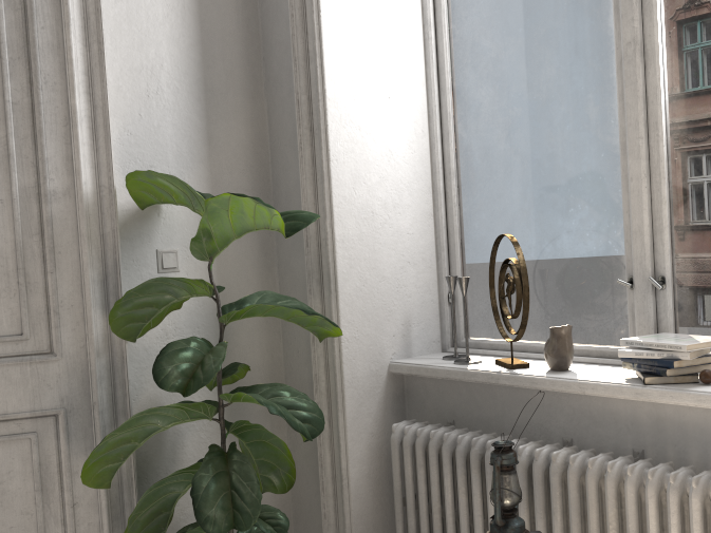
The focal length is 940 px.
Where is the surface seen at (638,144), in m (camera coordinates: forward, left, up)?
(2.72, -0.83, 0.36)

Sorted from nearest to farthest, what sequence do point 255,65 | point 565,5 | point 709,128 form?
point 709,128 < point 565,5 < point 255,65

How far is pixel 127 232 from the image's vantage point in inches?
122

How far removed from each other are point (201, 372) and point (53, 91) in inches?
41.4

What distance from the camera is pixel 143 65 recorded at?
3.15 metres

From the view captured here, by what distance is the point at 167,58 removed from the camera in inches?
126

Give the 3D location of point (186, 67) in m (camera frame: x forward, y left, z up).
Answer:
(3.25, 0.58, 0.68)

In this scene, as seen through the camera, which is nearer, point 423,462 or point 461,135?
point 423,462

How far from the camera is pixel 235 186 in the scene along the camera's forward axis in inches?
132

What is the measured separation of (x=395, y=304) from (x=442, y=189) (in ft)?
1.52

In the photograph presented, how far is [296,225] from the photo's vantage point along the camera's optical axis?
103 inches

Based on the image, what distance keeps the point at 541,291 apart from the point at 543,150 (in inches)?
18.6

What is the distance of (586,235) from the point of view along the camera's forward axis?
2949mm

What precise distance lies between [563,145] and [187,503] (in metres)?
1.74

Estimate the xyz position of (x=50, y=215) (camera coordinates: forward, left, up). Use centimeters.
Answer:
(299, 95, 16)

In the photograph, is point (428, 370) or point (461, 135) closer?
point (428, 370)

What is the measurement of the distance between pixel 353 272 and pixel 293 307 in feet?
1.40

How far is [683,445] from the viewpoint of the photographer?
2448mm

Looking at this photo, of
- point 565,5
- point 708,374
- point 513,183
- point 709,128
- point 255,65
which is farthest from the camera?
point 255,65

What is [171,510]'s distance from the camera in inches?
117

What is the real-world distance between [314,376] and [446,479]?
602 millimetres

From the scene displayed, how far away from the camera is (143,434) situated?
9.37 ft

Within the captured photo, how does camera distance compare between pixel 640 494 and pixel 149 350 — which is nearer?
pixel 640 494
